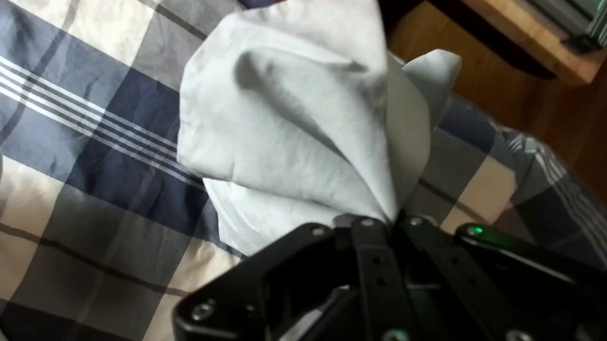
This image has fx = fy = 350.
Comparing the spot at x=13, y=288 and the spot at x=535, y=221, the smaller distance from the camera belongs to the spot at x=13, y=288.
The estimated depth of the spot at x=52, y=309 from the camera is 42 cm.
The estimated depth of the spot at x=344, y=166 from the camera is 15 cm.
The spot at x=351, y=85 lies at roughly 14 cm from the camera.
